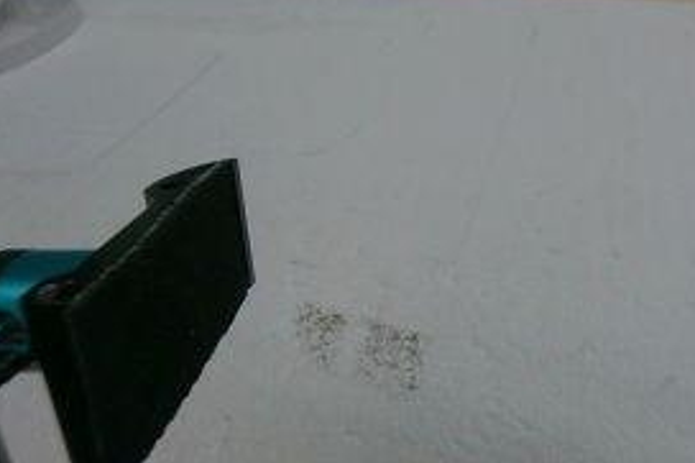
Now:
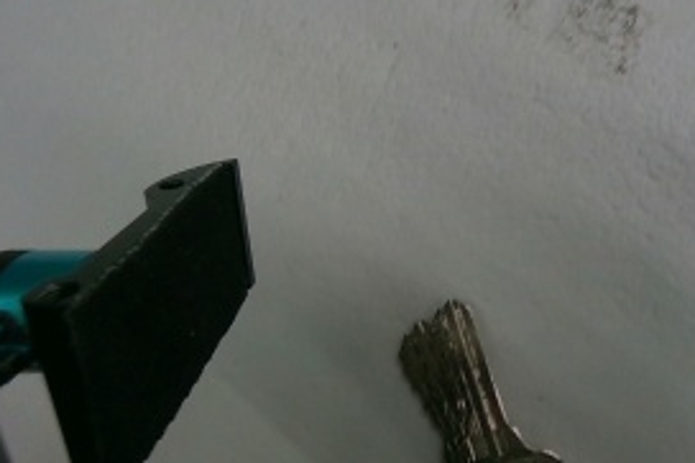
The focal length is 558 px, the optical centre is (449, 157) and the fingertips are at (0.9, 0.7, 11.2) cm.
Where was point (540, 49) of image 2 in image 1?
[347, 388]
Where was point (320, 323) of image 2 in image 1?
out of view
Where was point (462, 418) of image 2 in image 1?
out of view
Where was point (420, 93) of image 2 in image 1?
[249, 456]
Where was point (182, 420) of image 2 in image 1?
out of view
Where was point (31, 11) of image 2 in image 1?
out of view
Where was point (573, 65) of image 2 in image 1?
[374, 394]
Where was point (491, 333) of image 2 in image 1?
out of view
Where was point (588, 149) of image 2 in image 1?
out of view
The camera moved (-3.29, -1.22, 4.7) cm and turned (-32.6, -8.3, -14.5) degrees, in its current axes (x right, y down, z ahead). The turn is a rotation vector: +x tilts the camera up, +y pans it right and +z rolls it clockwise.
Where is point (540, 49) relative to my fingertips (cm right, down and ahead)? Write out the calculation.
Same point in image 1: (347, 388)
Lens distortion: small
With the camera's turn undone = (347, 388) rotated by (32.6, 8.3, 14.5) degrees = (422, 39)
Parallax in x = 422 - 540 = -118 px
Pixels from centre = 422 - 449 = -27 px
Depth = (focal length * move right - pixels from centre * move ahead) / parallax = (558 * (-3.29) - (-27) * 4.7) / (-118) = (-1835.82 - (-126.9)) / (-118) = -1708.92 / (-118) = 14.5 cm
Right of the camera = (x - centre x) * depth / focal length = (540 - 449) * 14.5 / 558 = 2.4 cm
Down from the camera = (y - centre y) * depth / focal length = (49 - 157) * 14.5 / 558 = -2.8 cm
Offset = (right, down, depth) - fingertips = (2.4, -2.8, 14.5) - (0.9, 0.7, 11.2) = (1.5, -3.5, 3.3) cm
Between the fingers? no
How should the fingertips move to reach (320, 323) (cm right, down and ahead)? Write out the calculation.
Same point in image 1: out of view, so can't triangulate
Depth ≈ 12.4 cm
Right of the camera = (x - centre x) * depth / focal length = (320 - 449) * 12.4 / 558 = -2.9 cm
Down from the camera = (y - centre y) * depth / focal length = (323 - 157) * 12.4 / 558 = 3.7 cm
Offset = (right, down, depth) - fingertips = (-2.9, 3.7, 12.4) - (0.9, 0.7, 11.2) = (-3.8, 3.0, 1.2) cm
Between the fingers? no
